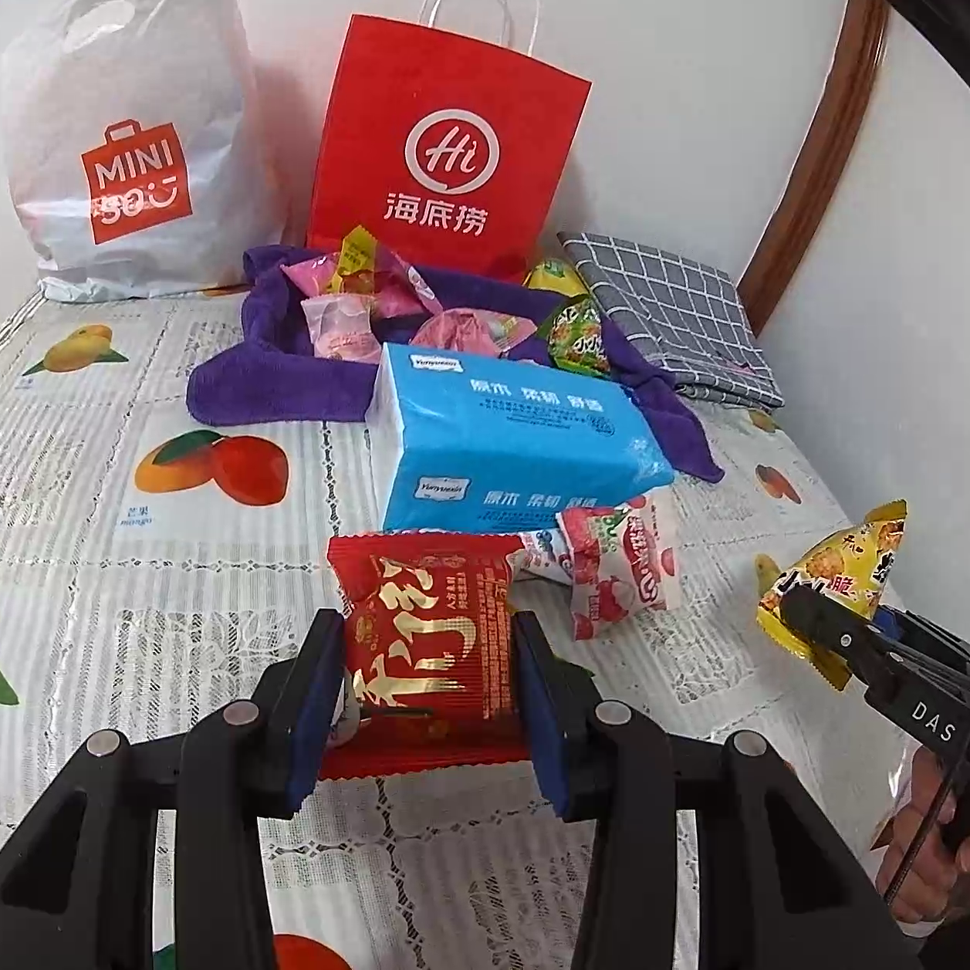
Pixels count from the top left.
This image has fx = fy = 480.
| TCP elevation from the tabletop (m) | 0.058 |
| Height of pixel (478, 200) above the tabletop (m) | 0.111 |
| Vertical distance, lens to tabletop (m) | 0.174 |
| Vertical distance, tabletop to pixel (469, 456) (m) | 0.050 |
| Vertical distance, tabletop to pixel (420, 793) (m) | 0.000 |
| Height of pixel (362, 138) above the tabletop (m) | 0.150 |
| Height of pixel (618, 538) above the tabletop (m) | 0.033 |
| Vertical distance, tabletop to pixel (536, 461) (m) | 0.050 |
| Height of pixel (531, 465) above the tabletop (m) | 0.048 |
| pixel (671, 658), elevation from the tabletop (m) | 0.000 |
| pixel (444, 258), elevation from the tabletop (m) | 0.045 |
